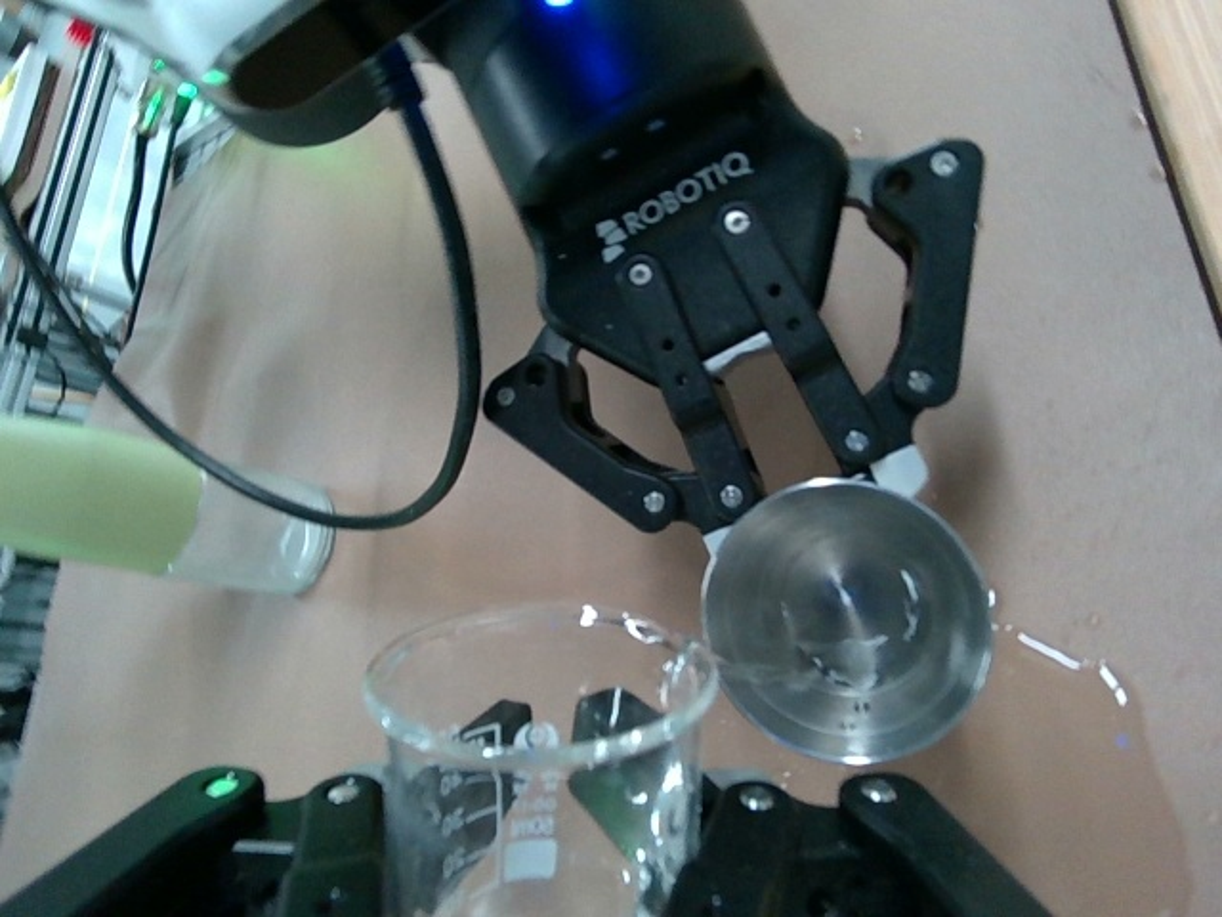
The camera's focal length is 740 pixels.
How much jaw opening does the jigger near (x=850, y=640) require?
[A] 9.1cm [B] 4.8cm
[B] 4.8cm
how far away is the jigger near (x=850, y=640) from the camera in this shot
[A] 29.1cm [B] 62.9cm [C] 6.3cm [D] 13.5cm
[D] 13.5cm
